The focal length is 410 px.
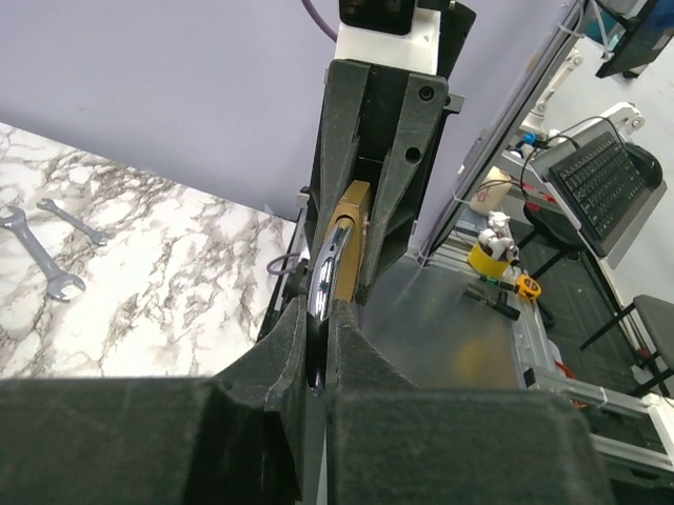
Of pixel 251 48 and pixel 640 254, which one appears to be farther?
pixel 640 254

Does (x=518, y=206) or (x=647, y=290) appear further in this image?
(x=647, y=290)

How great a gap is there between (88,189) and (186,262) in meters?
0.250

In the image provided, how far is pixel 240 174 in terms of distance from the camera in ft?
2.909

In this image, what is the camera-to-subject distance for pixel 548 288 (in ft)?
7.863

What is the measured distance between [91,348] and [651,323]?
205.8cm

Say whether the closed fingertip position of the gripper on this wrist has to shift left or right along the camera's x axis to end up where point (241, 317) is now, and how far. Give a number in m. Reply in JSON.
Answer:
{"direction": "left", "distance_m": 0.160}

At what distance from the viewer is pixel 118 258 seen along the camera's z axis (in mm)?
701

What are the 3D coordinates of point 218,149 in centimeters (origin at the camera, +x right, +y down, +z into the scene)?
(-25.1, -22.3, 85.2)

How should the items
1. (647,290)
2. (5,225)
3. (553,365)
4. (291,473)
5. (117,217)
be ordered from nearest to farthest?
1. (291,473)
2. (5,225)
3. (117,217)
4. (553,365)
5. (647,290)

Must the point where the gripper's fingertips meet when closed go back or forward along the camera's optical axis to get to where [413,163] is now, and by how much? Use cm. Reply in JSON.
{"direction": "forward", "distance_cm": 6.4}

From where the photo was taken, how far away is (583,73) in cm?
336.3

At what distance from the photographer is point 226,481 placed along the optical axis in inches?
1.39

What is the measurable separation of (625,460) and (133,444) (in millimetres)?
931

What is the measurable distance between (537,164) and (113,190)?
75.8 cm

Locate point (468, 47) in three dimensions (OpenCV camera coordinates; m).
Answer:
(0.209, -0.341, 0.665)

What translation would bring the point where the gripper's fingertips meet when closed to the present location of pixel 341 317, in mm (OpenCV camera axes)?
(7, -1, -27)

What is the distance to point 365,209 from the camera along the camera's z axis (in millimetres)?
201

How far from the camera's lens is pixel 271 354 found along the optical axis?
3.67 inches

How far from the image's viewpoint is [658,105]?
257.8 centimetres

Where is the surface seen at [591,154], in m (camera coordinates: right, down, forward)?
(0.414, -0.171, 0.673)

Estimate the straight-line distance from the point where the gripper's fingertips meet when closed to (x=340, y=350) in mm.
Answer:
54

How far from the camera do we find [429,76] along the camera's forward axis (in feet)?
0.698

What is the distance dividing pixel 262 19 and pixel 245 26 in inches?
1.28

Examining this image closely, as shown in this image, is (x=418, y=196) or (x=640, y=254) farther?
(x=640, y=254)

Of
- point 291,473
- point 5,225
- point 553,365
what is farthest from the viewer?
point 553,365

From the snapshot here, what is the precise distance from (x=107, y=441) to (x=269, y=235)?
0.836m
